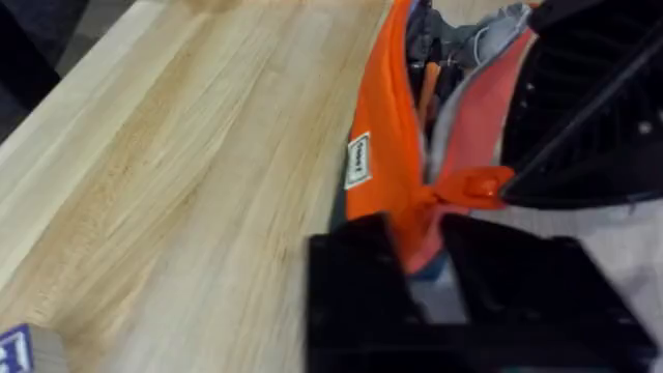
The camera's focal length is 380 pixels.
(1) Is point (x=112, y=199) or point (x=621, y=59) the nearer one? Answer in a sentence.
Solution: In this photo, of point (x=112, y=199) and point (x=621, y=59), the one closer to the camera is point (x=621, y=59).
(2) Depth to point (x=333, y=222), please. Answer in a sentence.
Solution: In camera coordinates, point (x=333, y=222) has a depth of 10.6 in.
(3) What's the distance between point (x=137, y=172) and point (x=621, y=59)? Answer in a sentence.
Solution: distance from point (x=137, y=172) to point (x=621, y=59) is roughly 11.8 in
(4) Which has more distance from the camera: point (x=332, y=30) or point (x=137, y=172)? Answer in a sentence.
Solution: Measured from the camera, the farther of point (x=137, y=172) and point (x=332, y=30) is point (x=332, y=30).
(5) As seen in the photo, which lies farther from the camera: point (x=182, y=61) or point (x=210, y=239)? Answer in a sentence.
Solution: Given point (x=182, y=61) and point (x=210, y=239), the farther one from the lens is point (x=182, y=61).
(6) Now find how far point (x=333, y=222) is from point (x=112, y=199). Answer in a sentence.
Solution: In the real scene, point (x=112, y=199) and point (x=333, y=222) are separated by 6.6 in, point to point.
